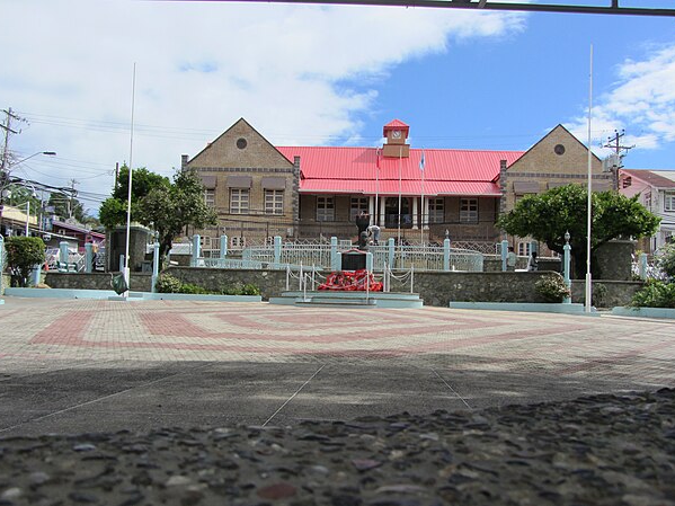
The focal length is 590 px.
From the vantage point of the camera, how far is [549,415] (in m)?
4.04

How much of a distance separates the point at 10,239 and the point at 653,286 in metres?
23.6

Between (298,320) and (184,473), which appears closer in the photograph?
(184,473)

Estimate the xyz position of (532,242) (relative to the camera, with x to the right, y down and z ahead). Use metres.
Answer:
(10.11, -0.53, 30.88)

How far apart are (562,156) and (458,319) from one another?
32183 millimetres

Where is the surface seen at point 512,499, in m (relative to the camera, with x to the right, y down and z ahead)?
(0.68, 0.96, 2.30)

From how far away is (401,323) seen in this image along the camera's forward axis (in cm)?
1387

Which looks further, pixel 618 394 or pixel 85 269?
pixel 85 269

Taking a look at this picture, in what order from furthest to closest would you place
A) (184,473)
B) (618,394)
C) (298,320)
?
(298,320) → (618,394) → (184,473)

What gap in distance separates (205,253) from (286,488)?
98.8ft

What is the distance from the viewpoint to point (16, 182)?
4388cm

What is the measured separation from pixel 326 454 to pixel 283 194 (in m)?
41.0

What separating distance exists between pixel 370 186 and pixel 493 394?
3881cm

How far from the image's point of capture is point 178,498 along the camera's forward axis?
225cm

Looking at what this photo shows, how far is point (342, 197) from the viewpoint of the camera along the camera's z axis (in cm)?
4542

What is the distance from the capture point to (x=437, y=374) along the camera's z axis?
6701mm

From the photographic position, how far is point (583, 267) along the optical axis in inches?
1179

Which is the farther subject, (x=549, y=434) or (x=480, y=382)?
(x=480, y=382)

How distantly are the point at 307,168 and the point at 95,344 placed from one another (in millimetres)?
38199

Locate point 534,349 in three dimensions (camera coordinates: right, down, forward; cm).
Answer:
(311, 153, 940)

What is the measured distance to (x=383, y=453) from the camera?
9.40 ft

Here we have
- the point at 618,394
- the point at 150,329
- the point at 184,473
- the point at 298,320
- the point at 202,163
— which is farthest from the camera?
the point at 202,163

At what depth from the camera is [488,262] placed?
1194 inches
